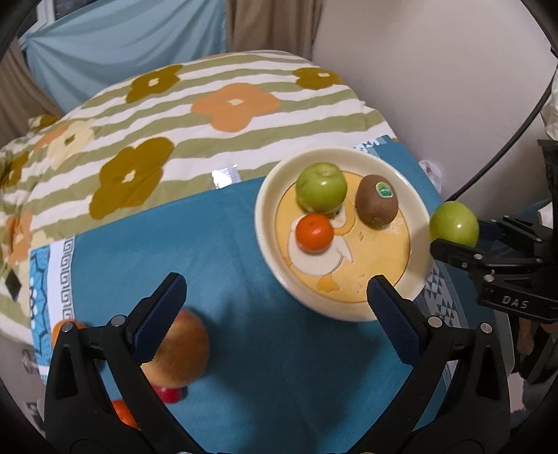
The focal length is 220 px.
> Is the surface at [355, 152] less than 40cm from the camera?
yes
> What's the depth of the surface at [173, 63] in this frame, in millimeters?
987mm
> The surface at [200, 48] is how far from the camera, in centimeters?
99.2cm
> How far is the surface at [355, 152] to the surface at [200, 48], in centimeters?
134.7cm
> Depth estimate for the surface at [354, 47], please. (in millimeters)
769mm
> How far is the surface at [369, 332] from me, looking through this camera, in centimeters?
17.7cm
